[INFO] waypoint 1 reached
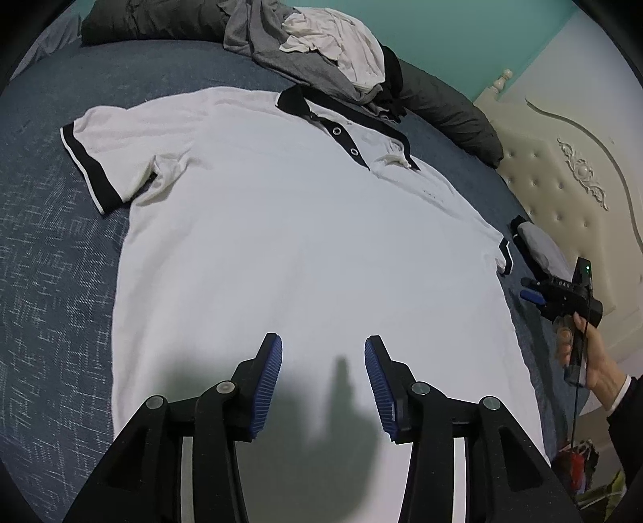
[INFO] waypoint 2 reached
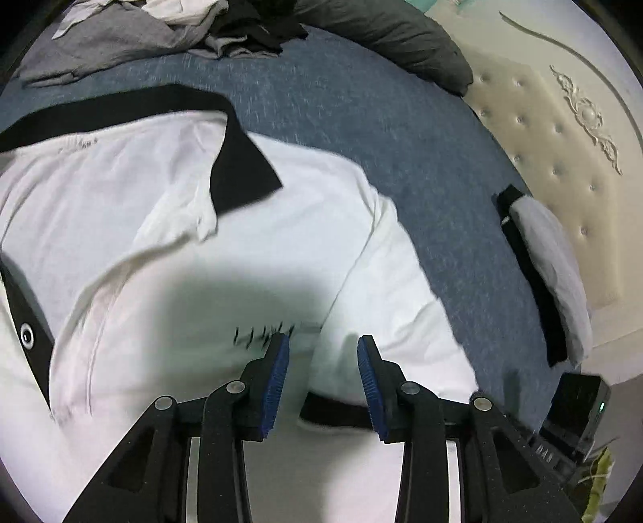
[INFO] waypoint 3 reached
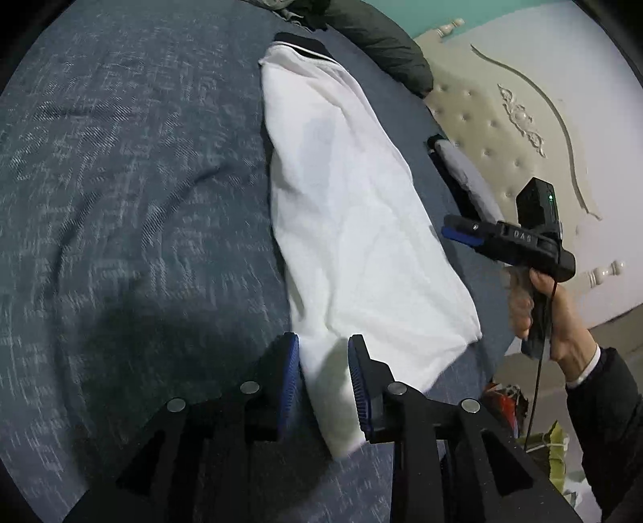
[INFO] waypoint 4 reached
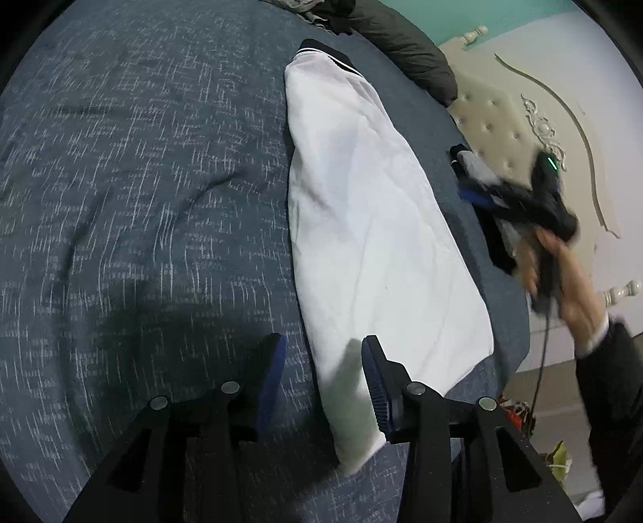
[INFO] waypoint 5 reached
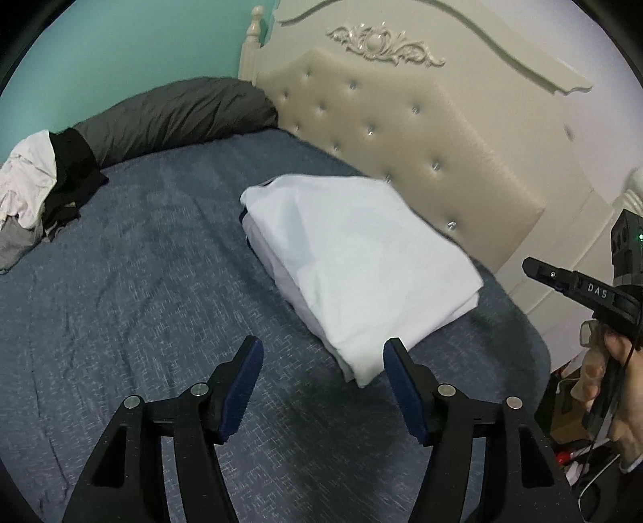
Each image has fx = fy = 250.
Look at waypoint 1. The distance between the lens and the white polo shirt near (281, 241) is 7.1 in.
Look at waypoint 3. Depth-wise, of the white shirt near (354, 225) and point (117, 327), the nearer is point (117, 327).
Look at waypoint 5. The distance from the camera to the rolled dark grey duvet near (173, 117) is 20.2 in.
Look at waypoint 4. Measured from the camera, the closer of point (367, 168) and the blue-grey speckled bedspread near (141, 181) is the blue-grey speckled bedspread near (141, 181).
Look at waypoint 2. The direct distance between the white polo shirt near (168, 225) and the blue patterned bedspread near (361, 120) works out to 10.0 in.
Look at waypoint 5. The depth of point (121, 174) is 19.3 in.
